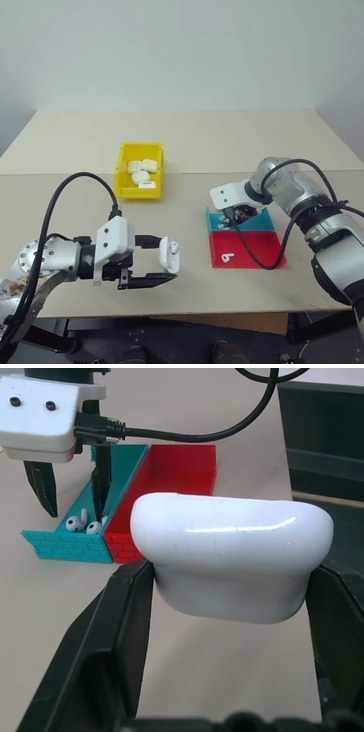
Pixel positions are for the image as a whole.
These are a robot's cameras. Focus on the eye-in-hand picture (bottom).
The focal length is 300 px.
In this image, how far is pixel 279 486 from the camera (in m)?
0.302

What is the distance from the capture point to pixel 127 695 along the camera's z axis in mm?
69

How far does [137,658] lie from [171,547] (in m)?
0.030

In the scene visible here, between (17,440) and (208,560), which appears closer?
(208,560)

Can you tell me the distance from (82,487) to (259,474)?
0.193m

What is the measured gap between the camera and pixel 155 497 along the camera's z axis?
8.5cm

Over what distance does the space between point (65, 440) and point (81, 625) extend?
13.8 cm

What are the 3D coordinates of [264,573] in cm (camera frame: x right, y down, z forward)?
(2.2, 0.6, 7.9)

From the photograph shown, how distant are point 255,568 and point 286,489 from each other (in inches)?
9.62

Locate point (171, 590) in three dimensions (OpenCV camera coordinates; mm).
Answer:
(-3, 13, 97)

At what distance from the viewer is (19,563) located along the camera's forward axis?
0.879ft

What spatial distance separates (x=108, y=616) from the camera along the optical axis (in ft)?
0.226

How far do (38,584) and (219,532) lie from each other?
0.710 ft

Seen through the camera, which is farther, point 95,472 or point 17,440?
point 95,472

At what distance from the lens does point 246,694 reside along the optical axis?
16.7cm

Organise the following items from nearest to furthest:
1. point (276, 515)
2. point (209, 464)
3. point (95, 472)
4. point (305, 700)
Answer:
1. point (276, 515)
2. point (305, 700)
3. point (95, 472)
4. point (209, 464)

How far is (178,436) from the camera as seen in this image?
0.753ft

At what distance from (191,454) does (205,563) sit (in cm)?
26.4

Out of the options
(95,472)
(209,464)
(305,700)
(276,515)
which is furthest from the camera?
(209,464)

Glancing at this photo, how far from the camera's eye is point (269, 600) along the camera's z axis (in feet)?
0.297

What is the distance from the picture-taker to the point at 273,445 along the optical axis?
1.198 feet

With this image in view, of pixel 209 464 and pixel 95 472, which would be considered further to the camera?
pixel 209 464

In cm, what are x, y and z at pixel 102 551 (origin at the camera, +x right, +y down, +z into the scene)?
(-6.4, 0.2, 24.5)
